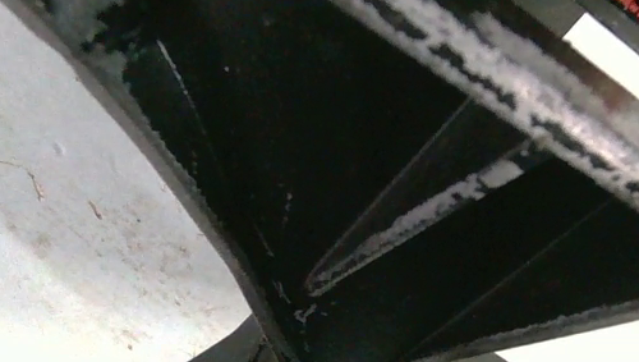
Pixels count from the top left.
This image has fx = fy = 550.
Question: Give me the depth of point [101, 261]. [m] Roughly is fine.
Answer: 0.16m

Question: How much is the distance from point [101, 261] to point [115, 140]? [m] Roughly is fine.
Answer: 0.04m

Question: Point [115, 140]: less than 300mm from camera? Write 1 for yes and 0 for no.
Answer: 1

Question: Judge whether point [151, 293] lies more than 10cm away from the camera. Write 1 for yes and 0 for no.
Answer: 1

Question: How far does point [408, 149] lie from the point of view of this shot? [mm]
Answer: 63mm

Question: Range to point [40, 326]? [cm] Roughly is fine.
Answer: 17cm

